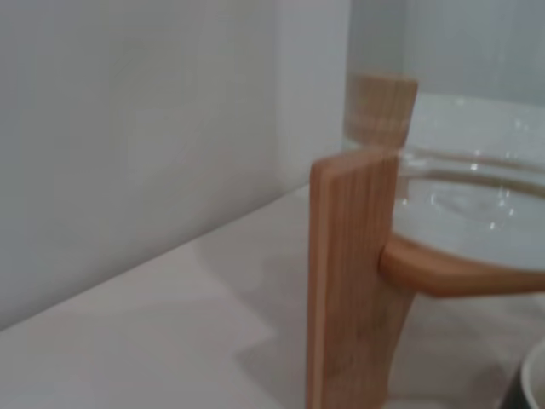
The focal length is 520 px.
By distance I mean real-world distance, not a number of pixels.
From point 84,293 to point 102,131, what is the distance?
4.39 inches

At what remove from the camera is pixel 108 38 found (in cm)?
30.0

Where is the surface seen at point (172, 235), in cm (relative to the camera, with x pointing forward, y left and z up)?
(40.1, 7.3, -2.2)

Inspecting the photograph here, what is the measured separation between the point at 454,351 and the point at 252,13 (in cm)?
25.7

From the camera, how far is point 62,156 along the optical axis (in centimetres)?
31.2

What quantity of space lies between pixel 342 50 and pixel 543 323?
266 mm

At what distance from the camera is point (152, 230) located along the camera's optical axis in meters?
0.385

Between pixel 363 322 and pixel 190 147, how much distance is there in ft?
0.676

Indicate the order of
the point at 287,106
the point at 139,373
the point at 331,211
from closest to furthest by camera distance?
1. the point at 331,211
2. the point at 139,373
3. the point at 287,106

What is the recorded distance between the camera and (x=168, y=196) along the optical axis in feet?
1.252

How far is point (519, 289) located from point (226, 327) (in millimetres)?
177

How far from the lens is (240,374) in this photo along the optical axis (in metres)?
0.287

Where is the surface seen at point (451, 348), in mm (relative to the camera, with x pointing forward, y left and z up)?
(301, -106, -82)

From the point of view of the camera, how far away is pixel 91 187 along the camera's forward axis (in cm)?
33.5

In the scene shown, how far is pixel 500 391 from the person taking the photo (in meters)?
0.274

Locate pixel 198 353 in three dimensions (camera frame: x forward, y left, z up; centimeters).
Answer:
(30.3, 4.0, -8.5)

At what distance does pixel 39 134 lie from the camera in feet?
0.972

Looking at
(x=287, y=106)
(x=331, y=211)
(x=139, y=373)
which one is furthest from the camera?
(x=287, y=106)

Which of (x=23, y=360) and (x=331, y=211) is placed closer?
(x=331, y=211)

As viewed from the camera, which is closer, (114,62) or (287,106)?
(114,62)

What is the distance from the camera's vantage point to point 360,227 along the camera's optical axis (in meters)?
0.196

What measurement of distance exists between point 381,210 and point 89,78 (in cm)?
19.4
